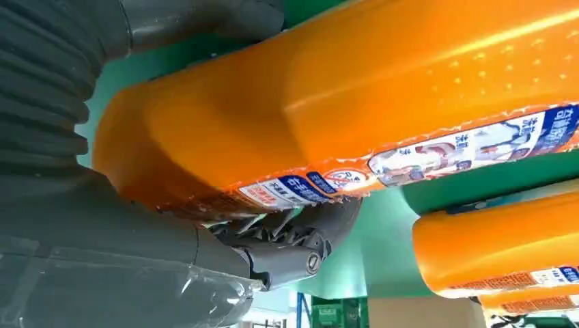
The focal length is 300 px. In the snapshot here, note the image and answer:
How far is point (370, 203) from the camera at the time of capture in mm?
222

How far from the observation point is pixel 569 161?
6.32 inches
